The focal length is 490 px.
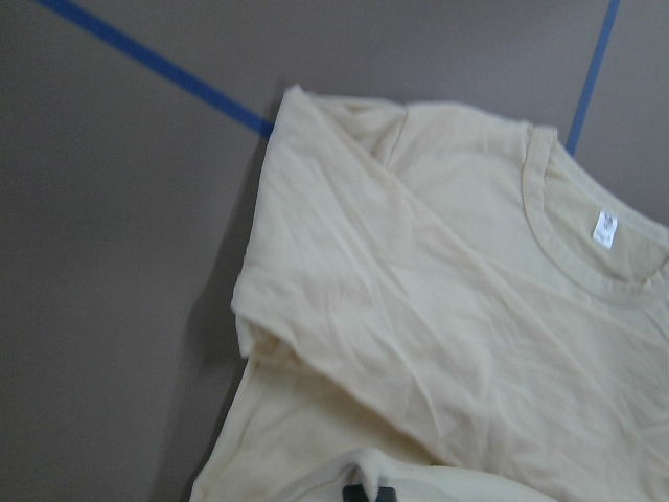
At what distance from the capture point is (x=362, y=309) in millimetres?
293

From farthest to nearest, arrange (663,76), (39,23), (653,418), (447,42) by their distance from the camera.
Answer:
(663,76), (653,418), (447,42), (39,23)

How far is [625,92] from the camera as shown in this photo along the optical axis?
405 millimetres

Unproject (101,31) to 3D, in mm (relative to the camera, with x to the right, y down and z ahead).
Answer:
(-128, -122, 266)

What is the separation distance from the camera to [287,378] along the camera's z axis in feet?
0.926

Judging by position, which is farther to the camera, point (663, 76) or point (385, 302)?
point (663, 76)

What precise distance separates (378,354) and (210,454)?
112 millimetres

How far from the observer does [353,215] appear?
1.002 feet

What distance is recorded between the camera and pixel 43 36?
0.845ft

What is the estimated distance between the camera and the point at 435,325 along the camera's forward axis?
313 millimetres

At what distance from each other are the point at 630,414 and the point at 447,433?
180 mm

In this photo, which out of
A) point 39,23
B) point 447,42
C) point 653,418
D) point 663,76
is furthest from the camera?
point 663,76

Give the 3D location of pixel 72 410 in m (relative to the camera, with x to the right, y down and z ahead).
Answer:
(-0.137, 0.082, 0.253)

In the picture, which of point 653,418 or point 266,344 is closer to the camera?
point 266,344

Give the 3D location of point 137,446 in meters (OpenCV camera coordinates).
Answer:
(-0.107, 0.104, 0.263)

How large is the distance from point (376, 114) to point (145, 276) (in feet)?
0.573

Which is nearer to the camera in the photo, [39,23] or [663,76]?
[39,23]

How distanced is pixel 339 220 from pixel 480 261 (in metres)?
0.107

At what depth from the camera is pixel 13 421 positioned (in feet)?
0.799

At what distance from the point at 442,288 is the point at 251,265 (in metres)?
0.130

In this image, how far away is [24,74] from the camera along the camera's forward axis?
254mm

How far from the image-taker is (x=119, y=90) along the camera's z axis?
0.884ft

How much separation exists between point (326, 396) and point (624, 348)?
10.07 inches
